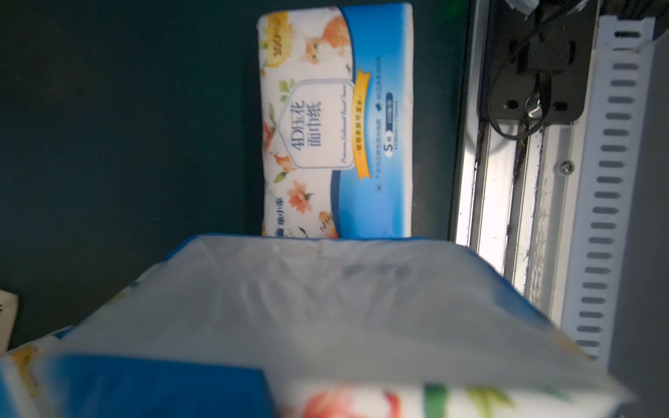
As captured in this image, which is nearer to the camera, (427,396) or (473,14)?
(427,396)

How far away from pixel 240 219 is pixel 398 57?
0.526 feet

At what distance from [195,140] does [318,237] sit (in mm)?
146

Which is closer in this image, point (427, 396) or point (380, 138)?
point (427, 396)

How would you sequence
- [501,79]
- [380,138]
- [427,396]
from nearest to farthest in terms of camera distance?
1. [427,396]
2. [380,138]
3. [501,79]

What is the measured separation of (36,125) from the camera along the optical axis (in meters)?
0.24

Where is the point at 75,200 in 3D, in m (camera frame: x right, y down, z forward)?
(-0.224, -0.007, 0.242)

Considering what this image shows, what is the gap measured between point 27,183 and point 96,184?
0.205ft

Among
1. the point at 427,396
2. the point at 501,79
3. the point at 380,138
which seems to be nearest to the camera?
the point at 427,396

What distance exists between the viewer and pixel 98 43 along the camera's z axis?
24.2 centimetres

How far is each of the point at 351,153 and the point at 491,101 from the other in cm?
13.6

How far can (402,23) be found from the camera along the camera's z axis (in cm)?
17.5

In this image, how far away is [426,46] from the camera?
245 millimetres

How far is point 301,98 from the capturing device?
17.2cm

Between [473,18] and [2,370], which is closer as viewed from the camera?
[2,370]

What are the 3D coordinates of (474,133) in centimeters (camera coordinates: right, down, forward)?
(10.9, -5.4, 24.4)

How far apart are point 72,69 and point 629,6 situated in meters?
0.43

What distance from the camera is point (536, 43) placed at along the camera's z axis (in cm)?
23.2

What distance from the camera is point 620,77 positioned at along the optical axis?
0.24 m

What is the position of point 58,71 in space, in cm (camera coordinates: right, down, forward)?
(-23.3, -10.8, 24.2)

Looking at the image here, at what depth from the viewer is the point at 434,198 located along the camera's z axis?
0.808 ft

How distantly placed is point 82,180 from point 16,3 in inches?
5.74

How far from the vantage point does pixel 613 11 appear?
0.786 ft
